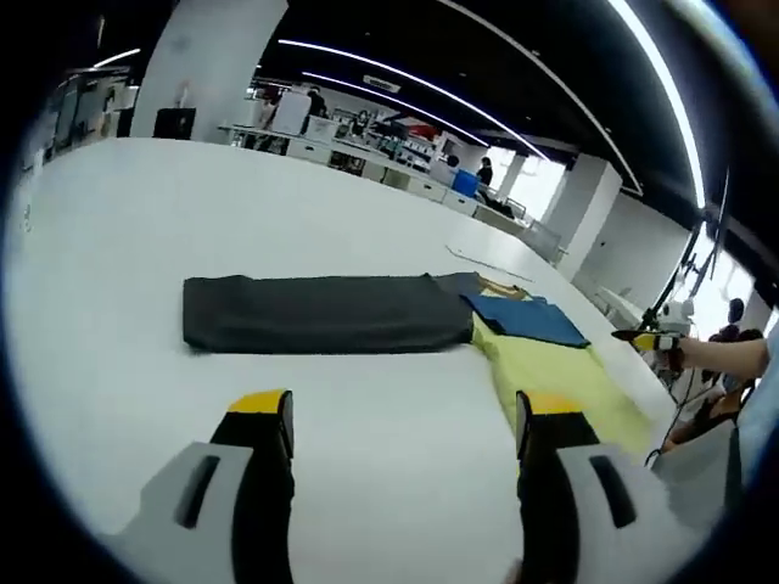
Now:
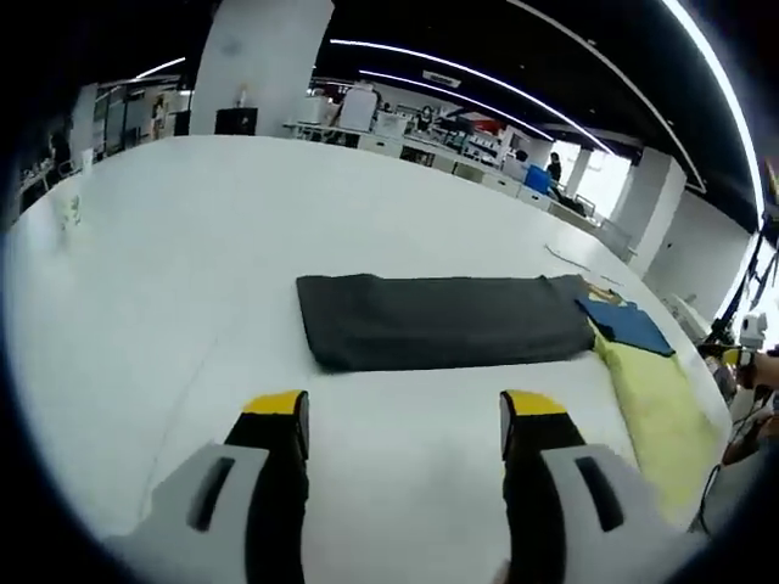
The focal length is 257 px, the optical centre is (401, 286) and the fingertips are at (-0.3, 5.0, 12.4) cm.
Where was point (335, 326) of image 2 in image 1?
[208, 318]
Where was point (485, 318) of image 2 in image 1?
[352, 312]
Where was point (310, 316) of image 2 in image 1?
[189, 311]
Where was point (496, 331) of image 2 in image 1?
[362, 324]
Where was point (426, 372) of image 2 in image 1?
[290, 359]
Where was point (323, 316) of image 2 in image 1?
[199, 314]
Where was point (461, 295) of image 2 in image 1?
[332, 292]
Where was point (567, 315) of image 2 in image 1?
[448, 310]
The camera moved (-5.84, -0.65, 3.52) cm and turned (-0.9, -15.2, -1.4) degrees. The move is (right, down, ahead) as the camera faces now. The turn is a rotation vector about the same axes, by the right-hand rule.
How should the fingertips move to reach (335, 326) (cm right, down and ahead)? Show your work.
Match in image 1: (208, 318)
Lens distortion: too large to triangulate
Depth by eye ≈ 15.9 cm
Right of the camera ≈ -4.2 cm
Down from the camera ≈ 2.6 cm
Offset = (right, down, depth) − fingertips = (-4.2, 2.6, 15.9) − (-0.3, 5.0, 12.4) = (-3.9, -2.4, 3.5) cm
Would the fingertips close on that exact spot? no
